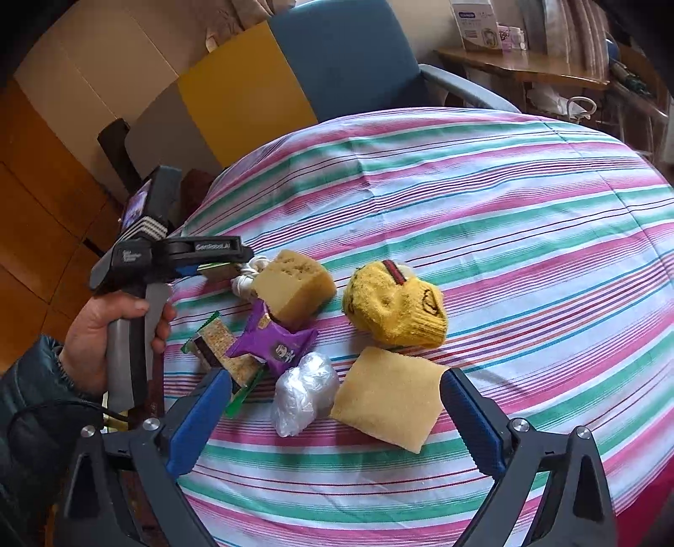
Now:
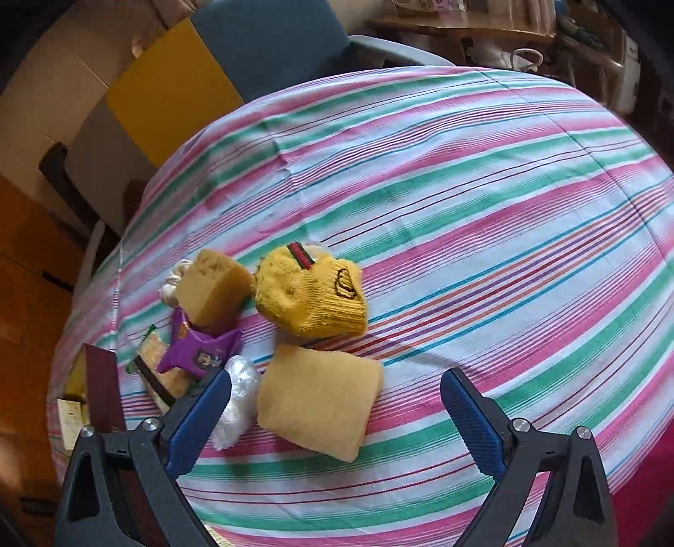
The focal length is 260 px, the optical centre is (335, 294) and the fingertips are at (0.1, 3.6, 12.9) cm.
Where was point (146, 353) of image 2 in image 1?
[210, 336]
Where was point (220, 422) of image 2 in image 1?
[295, 409]
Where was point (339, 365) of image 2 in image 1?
[422, 370]
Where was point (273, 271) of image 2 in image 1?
[372, 281]
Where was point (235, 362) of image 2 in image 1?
[314, 358]
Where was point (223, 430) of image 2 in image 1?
[295, 417]
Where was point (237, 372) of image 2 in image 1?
[316, 366]
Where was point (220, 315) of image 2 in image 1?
[301, 313]
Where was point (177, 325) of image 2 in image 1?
[257, 315]
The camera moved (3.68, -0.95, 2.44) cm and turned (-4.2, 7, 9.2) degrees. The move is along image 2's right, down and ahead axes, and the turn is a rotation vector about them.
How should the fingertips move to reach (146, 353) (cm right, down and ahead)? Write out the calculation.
In image 1: (210, 336)
Lens distortion: too large to triangulate
Depth ≈ 19.8 cm
Right of the camera ≈ -18.3 cm
Down from the camera ≈ 5.7 cm
Offset = (right, down, depth) - fingertips = (-18.3, 5.7, 19.8) - (0.1, 3.6, 12.9) = (-18.4, 2.1, 6.9) cm
Between the fingers? no
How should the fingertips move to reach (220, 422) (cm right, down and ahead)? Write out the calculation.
In image 1: (295, 409)
Lens distortion: too large to triangulate
Depth ≈ 13.6 cm
Right of the camera ≈ -7.1 cm
Down from the camera ≈ 8.0 cm
Offset = (right, down, depth) - fingertips = (-7.1, 8.0, 13.6) - (0.1, 3.6, 12.9) = (-7.2, 4.4, 0.7) cm
Between the fingers? no
